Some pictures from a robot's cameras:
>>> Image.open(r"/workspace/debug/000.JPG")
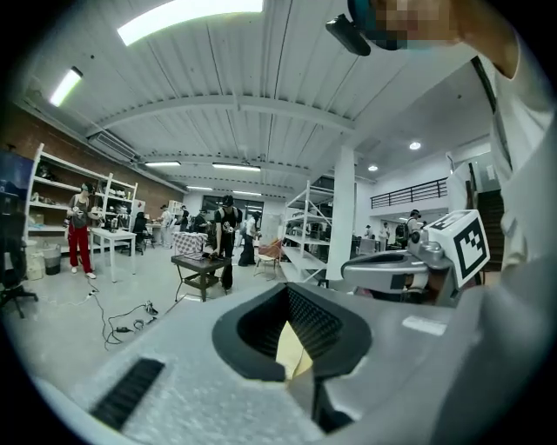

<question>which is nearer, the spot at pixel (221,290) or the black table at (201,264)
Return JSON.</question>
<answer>{"result": "black table at (201,264)"}</answer>
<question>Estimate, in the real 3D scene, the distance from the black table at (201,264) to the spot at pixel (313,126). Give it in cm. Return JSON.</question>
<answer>{"result_cm": 269}</answer>
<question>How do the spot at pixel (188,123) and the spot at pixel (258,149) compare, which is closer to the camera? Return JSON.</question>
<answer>{"result": "spot at pixel (188,123)"}</answer>
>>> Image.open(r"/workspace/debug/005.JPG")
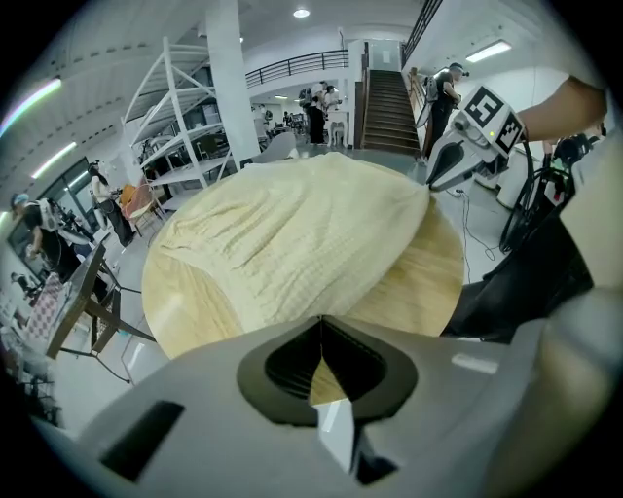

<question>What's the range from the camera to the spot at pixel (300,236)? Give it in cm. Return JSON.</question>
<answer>{"result_cm": 17}</answer>
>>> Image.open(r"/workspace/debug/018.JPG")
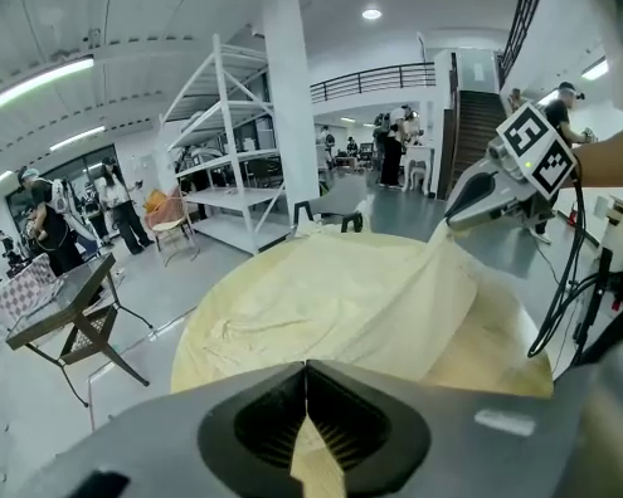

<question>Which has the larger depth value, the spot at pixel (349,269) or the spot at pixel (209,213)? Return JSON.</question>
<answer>{"result": "spot at pixel (209,213)"}</answer>
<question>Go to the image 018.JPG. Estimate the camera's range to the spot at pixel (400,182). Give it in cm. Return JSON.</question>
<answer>{"result_cm": 338}</answer>
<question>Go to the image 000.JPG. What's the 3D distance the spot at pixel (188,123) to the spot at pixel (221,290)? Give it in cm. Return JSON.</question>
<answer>{"result_cm": 317}</answer>
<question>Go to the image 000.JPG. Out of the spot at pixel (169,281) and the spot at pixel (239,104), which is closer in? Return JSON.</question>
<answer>{"result": "spot at pixel (239,104)"}</answer>
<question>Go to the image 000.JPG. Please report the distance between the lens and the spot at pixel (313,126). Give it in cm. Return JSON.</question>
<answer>{"result_cm": 196}</answer>
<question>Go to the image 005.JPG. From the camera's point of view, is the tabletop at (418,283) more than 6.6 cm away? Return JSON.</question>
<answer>{"result": true}</answer>
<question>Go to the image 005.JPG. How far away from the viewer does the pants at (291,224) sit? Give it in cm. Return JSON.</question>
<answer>{"result_cm": 19}</answer>
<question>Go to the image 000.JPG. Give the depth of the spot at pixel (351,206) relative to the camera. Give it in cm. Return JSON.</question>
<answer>{"result_cm": 191}</answer>
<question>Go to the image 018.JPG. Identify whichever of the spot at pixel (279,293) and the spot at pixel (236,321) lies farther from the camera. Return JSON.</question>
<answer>{"result": "spot at pixel (279,293)"}</answer>
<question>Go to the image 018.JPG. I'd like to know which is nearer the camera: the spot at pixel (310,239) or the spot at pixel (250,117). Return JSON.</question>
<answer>{"result": "spot at pixel (310,239)"}</answer>
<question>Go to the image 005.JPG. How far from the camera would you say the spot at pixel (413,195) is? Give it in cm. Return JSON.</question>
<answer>{"result_cm": 23}</answer>
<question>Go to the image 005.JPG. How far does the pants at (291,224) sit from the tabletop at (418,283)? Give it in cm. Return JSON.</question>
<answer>{"result_cm": 16}</answer>
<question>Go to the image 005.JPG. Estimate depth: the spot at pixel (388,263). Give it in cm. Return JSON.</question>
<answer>{"result_cm": 14}</answer>
